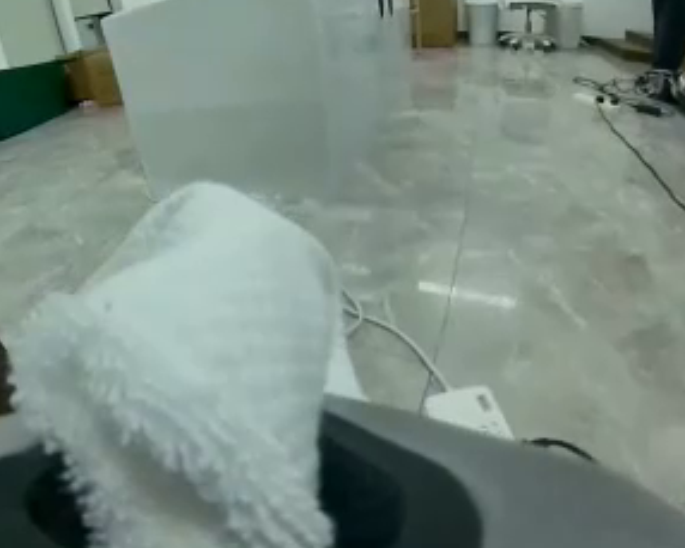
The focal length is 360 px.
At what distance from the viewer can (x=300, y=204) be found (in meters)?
0.923

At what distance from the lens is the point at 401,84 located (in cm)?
161.3

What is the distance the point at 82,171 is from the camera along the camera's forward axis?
4.057 ft

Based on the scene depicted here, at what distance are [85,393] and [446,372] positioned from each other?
0.513 m

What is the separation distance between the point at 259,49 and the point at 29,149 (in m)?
1.991

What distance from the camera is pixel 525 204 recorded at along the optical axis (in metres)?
0.889

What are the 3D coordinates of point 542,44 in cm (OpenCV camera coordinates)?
(198.3, -196.5, 299.4)

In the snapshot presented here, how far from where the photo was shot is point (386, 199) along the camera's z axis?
0.924m

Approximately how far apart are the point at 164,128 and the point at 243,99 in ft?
1.025

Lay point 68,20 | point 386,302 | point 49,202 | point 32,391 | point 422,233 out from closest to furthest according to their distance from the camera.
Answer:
point 32,391 → point 386,302 → point 422,233 → point 49,202 → point 68,20

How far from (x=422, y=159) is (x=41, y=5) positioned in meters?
4.278

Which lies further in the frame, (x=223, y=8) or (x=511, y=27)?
(x=511, y=27)

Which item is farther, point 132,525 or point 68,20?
point 68,20

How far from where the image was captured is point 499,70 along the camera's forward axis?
7.387 feet

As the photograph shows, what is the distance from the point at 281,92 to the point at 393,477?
2.781ft

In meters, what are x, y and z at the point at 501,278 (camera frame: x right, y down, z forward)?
(0.286, 0.013, 0.682)

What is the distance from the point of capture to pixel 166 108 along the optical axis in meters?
0.894

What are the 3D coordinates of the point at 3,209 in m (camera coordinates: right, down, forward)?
(-1.261, -0.205, 0.971)

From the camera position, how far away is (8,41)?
83.31 inches

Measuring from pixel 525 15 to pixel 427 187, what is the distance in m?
3.384

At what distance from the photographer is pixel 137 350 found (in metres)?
0.064

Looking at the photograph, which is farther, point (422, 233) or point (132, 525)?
point (422, 233)

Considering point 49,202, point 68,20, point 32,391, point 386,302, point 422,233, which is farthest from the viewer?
point 68,20
